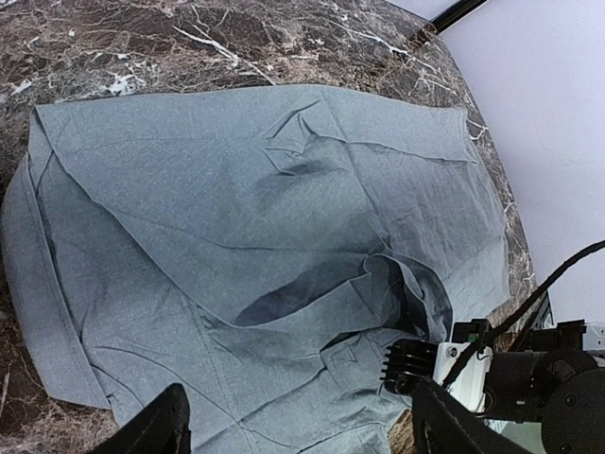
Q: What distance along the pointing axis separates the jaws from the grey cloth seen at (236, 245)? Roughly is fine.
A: 0.15 m in the pointing direction.
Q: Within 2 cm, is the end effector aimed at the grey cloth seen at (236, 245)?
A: No
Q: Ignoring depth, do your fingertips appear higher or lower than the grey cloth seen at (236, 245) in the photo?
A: The fingertips are lower in the photo.
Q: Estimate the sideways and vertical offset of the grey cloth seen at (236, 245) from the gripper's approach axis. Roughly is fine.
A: Move 0.05 m left and 0.02 m down.
